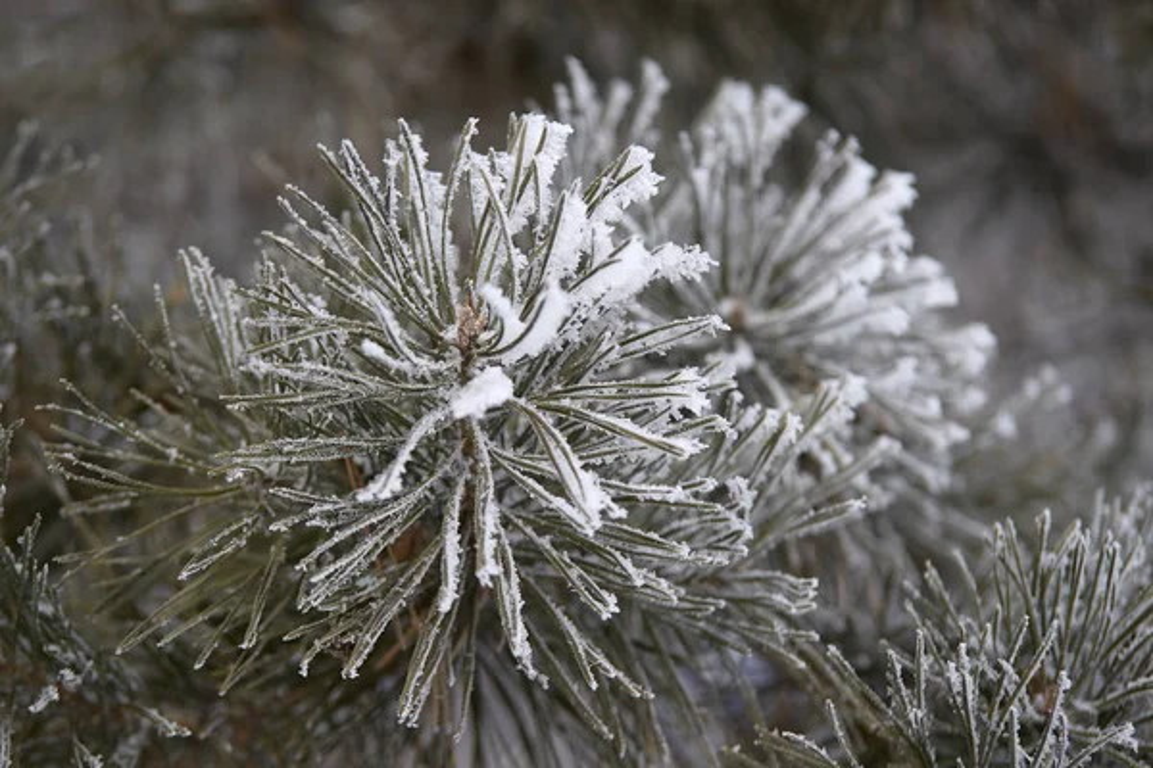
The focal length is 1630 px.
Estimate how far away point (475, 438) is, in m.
0.282
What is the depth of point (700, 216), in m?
0.346
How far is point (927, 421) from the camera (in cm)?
35.0
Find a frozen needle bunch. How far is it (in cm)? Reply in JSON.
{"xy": [458, 461], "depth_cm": 28.7}
